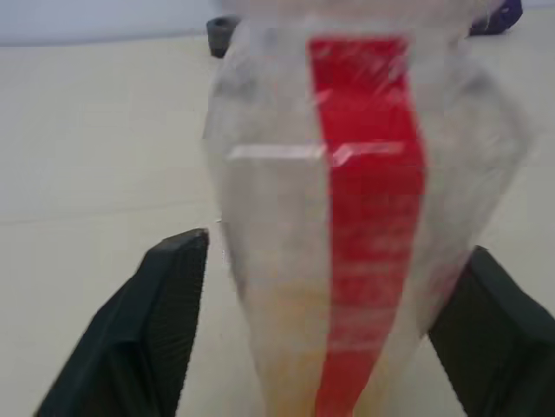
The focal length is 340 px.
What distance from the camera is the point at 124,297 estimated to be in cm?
6.4

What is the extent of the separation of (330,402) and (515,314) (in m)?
0.04

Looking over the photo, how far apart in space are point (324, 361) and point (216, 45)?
0.42m

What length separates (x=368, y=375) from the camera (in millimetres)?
69

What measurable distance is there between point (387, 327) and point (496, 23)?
0.51 m

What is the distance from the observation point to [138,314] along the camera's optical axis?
61 mm

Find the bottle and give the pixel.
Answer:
(347,217)

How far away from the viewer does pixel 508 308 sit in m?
0.06

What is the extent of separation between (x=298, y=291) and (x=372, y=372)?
23mm

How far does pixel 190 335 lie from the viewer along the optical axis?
0.08 meters

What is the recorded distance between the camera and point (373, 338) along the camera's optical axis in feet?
0.21

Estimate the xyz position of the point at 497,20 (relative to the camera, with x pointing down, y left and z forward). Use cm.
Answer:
(-23.7, -27.3, 42.3)

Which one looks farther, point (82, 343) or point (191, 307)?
point (191, 307)

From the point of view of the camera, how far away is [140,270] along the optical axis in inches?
2.79

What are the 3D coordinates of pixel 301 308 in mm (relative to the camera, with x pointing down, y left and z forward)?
(19, -4, 65)

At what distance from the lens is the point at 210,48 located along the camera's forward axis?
1.392ft
